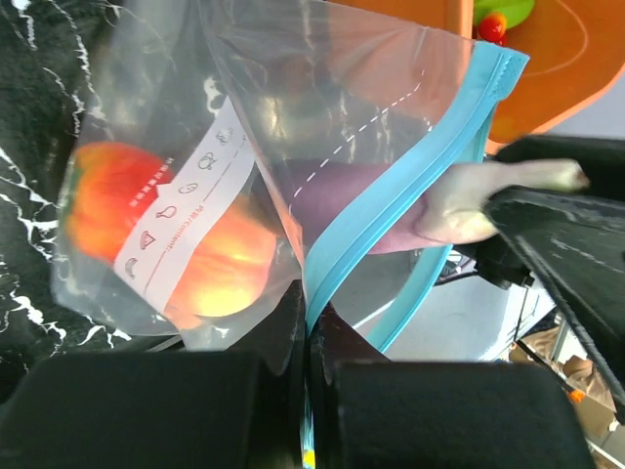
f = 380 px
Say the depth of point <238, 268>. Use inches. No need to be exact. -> Approximately 9 inches
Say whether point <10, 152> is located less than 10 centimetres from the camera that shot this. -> Nope
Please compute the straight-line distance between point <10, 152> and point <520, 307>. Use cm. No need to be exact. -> Approximately 100 centimetres
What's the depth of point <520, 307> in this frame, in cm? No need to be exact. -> Approximately 92 centimetres
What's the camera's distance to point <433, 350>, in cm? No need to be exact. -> Approximately 74 centimetres
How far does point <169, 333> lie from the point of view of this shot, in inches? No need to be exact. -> Approximately 15 inches
